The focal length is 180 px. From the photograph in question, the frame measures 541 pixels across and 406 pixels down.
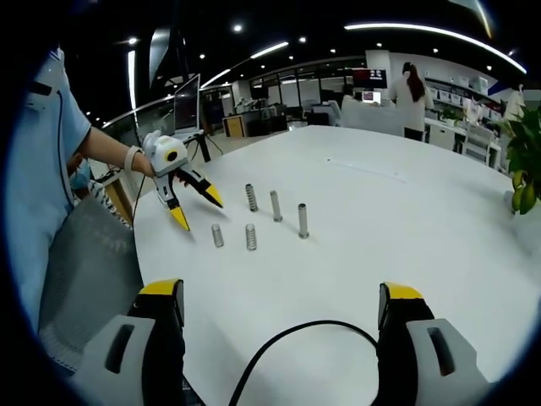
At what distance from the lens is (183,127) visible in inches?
27.35

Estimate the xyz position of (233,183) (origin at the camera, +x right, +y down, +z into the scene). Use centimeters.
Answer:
(-12.5, -6.7, 49.9)

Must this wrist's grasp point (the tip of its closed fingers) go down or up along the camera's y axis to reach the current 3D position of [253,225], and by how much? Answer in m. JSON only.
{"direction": "up", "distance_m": 0.028}

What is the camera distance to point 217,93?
4.755 m

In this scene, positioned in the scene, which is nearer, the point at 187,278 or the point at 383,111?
the point at 187,278

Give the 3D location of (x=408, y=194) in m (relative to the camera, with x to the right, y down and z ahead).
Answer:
(0.302, -0.027, 0.332)

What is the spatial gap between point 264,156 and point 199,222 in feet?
1.314

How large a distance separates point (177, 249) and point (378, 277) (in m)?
0.335

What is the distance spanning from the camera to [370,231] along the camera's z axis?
0.266 meters

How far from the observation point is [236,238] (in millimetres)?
301

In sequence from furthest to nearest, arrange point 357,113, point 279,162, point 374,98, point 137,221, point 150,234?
point 374,98, point 357,113, point 279,162, point 137,221, point 150,234

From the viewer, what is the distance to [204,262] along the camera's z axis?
0.861 feet

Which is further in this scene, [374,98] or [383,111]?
[374,98]

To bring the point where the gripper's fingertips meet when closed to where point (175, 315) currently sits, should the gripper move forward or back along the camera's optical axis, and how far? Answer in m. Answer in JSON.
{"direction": "back", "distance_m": 0.056}

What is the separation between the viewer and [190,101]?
58.0cm

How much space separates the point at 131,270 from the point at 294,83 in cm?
592.9

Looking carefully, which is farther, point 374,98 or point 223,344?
point 374,98

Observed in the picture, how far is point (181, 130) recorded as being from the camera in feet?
2.361

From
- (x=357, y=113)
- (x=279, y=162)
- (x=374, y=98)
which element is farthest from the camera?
(x=374, y=98)

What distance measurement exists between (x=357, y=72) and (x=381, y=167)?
10.369 feet

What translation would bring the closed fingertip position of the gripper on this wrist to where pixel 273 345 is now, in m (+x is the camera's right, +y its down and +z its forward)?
(-0.008, 0.085, 0.022)

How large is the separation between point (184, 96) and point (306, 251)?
2.645 feet

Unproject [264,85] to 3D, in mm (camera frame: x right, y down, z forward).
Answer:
(-438, -3934, 4873)

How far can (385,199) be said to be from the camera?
333 mm

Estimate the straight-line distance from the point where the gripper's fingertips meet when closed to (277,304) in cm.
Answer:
8.6

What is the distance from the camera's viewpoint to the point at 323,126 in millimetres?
1097

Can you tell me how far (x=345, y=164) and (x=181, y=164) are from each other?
1.461 ft
